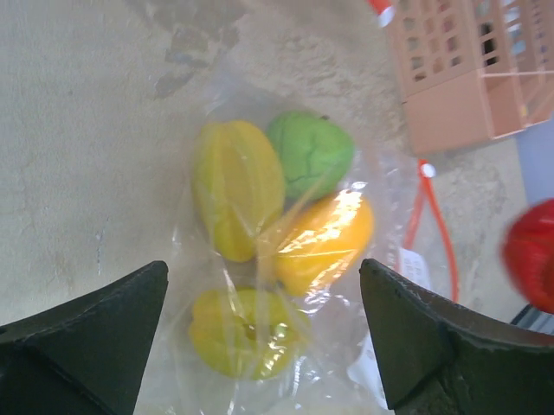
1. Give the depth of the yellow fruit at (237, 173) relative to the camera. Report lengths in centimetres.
20.7
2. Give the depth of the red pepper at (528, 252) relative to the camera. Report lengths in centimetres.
16.5
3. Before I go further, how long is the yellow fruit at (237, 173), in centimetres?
9.0
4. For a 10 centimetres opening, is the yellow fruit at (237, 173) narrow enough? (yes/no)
yes
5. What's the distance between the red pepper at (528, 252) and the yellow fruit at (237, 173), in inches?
6.4
